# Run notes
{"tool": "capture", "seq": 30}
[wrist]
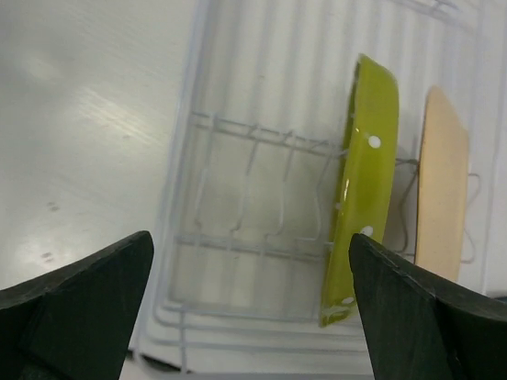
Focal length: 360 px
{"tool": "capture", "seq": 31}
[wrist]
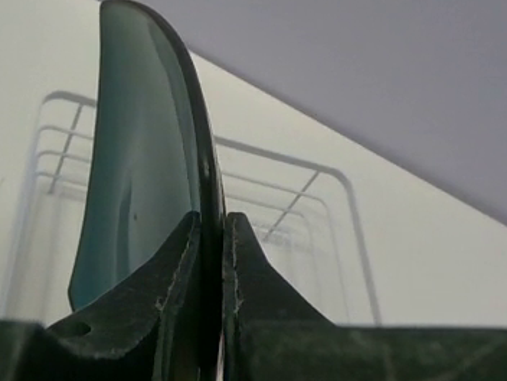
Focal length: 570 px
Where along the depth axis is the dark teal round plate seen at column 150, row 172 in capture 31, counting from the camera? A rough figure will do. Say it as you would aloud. One hundred ninety-five millimetres.
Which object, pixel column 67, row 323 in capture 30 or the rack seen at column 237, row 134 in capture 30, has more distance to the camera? The rack seen at column 237, row 134 in capture 30.
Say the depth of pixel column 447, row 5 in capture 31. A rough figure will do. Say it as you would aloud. Six hundred fifty-three millimetres.
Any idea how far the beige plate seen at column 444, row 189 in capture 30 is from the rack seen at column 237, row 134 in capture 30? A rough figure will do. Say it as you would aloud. One hundred eighty-eight millimetres.
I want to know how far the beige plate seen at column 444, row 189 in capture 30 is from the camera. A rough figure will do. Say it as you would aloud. Two hundred thirty-four millimetres.
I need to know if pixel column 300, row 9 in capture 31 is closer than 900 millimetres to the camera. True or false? True.
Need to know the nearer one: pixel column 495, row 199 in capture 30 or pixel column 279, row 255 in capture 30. Pixel column 279, row 255 in capture 30.
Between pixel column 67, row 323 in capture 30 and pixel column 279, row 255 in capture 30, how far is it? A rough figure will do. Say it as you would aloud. Two hundred seventy-five millimetres.
